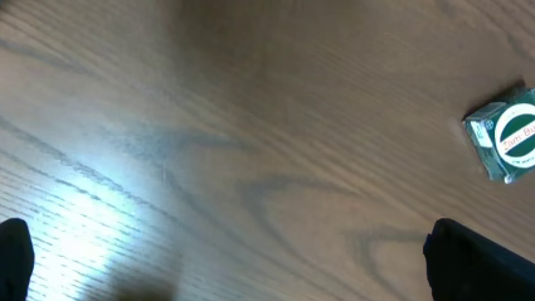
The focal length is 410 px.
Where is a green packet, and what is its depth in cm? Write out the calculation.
Pixel: (509, 127)
Opposite edges: (496, 100), (530, 170)
Apparent size = sqrt((530 - 496)**2 + (170 - 100)**2) = 78 px
Real size ~ 6.8 cm
Depth = focal length * real size / apparent size = 410 * 6.8 / 78 = 35.7 cm
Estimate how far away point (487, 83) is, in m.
0.373
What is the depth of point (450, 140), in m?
0.368
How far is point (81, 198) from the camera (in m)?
0.321
